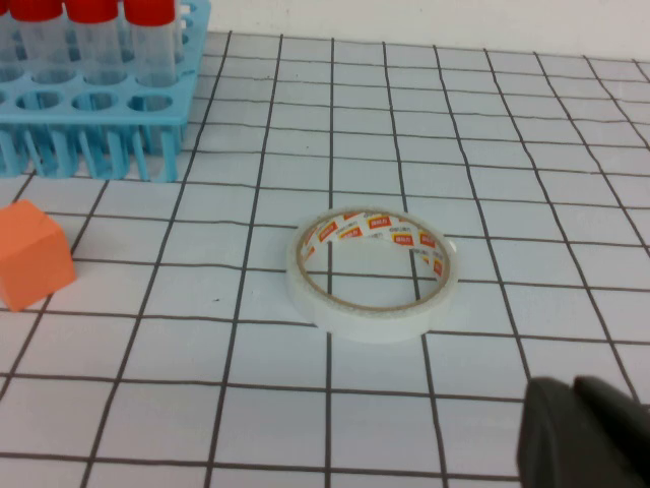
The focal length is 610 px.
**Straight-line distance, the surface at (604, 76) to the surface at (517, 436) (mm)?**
444 millimeters

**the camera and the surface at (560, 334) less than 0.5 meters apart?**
yep

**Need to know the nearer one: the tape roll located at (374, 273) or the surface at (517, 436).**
the surface at (517, 436)

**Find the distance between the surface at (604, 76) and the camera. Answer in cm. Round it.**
60 centimeters

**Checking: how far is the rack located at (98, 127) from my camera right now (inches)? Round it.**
16 inches

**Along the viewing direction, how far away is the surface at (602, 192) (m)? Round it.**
0.46 meters

